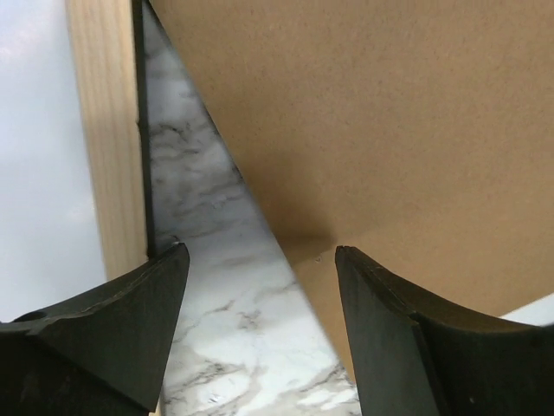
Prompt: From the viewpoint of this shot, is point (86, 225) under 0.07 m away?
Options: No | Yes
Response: No

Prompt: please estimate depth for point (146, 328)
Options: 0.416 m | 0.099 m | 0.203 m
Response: 0.099 m

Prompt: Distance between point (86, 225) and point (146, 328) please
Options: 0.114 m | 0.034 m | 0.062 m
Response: 0.062 m

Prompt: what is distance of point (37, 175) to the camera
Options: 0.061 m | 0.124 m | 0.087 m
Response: 0.124 m

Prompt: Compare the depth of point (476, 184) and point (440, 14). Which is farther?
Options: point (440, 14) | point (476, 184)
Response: point (476, 184)

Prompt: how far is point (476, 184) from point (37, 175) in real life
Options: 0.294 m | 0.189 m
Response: 0.189 m

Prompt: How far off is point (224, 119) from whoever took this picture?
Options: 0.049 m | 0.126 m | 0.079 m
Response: 0.126 m

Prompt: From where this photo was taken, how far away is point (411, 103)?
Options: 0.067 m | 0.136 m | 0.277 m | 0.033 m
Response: 0.136 m

